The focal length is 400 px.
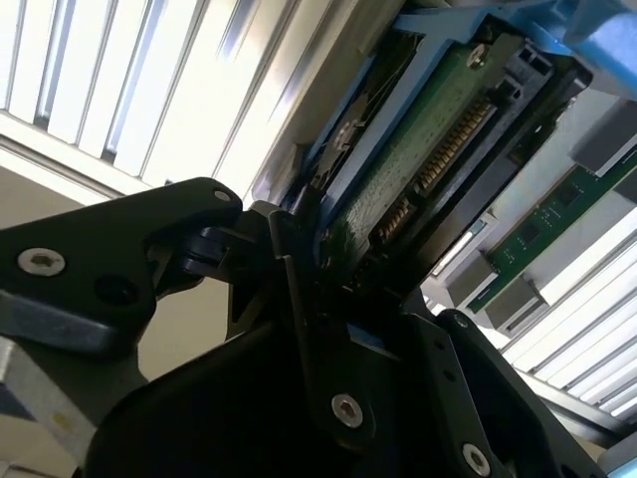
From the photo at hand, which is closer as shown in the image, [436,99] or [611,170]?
[436,99]

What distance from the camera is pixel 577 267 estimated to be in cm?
26.6

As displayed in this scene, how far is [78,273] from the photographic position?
2.71 inches

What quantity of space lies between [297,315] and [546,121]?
70mm

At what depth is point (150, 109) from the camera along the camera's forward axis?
226mm

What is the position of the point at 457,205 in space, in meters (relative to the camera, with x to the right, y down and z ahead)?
(0.034, -0.008, 0.097)

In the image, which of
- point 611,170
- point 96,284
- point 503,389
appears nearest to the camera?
point 96,284

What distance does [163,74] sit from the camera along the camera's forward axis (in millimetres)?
215

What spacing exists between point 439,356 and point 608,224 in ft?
0.72

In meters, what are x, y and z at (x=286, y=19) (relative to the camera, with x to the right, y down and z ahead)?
(-0.016, -0.110, 0.198)

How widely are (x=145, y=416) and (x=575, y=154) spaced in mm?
244

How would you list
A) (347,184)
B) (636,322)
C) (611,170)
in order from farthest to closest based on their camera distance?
(636,322) → (611,170) → (347,184)

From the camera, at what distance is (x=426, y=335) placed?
0.10m

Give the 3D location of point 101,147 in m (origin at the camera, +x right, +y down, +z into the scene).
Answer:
(-0.132, -0.055, 0.239)

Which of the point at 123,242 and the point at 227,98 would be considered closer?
the point at 123,242

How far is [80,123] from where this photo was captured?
0.761 ft

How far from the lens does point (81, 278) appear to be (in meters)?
0.07

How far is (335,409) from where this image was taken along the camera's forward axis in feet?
0.22

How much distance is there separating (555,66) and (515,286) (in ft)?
0.69

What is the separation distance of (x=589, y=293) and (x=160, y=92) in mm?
312

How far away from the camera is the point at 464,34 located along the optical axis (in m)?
0.10

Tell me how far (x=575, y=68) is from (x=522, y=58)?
1.1 centimetres

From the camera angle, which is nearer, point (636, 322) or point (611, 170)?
point (611, 170)
